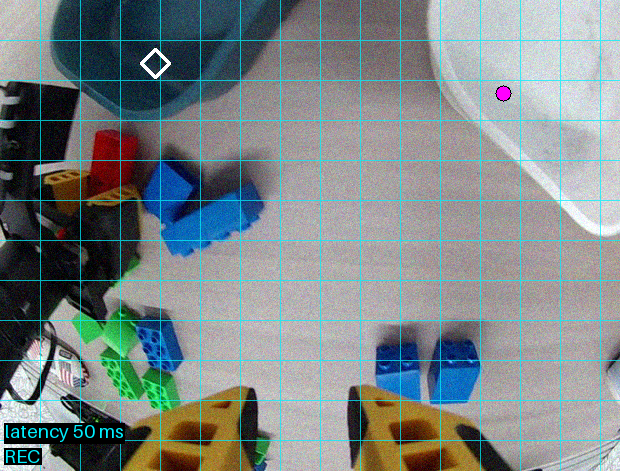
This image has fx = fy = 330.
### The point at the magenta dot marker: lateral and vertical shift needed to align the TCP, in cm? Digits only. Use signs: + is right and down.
(11.6, -9.3)

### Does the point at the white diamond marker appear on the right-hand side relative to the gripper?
No.

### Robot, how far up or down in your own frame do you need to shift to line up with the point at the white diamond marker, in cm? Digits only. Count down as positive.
-11.0

